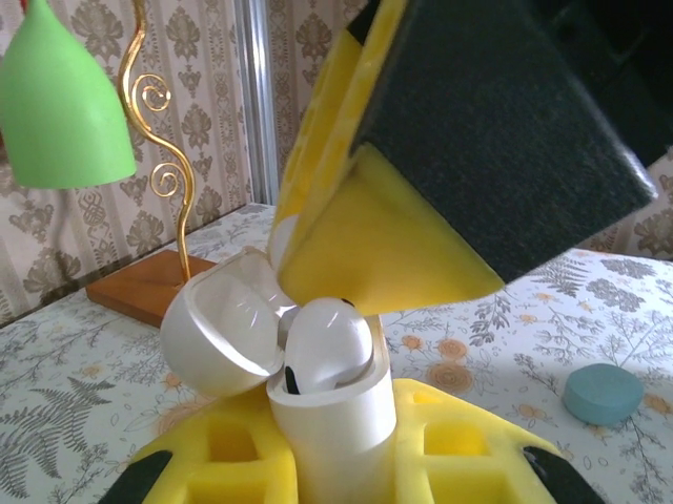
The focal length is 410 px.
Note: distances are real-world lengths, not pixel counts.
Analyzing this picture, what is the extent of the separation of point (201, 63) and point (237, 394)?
69.8 cm

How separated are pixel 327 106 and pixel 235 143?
27.75 inches

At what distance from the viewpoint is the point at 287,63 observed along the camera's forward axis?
2.393 ft

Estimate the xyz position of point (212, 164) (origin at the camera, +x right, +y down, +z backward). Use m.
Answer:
(-0.222, -0.155, -0.715)

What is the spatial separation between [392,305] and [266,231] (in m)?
0.612

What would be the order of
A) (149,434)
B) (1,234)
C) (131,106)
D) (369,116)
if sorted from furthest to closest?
(1,234) → (131,106) → (149,434) → (369,116)

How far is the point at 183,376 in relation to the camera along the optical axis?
2.56 inches

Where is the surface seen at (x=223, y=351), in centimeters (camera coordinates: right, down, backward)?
(-1.7, 1.5, -6.1)

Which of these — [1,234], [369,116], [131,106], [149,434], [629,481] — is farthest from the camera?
[1,234]

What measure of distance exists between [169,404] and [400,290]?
32.0cm

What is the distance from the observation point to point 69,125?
280 millimetres

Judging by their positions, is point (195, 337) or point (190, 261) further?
point (190, 261)

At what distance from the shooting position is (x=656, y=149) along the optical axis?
0.074 m

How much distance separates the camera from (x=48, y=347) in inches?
15.78

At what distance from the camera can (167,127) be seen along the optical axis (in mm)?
611

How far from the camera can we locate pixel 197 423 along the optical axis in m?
0.069

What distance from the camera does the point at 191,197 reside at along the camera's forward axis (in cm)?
44.2

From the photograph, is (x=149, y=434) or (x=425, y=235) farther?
(x=149, y=434)

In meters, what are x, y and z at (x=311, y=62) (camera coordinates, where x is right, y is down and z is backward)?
(-0.049, -0.332, -0.710)

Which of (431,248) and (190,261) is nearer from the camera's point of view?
(431,248)

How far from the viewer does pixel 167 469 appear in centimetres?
5.8

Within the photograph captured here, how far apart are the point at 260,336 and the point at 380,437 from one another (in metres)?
0.026

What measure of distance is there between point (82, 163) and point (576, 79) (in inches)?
12.60
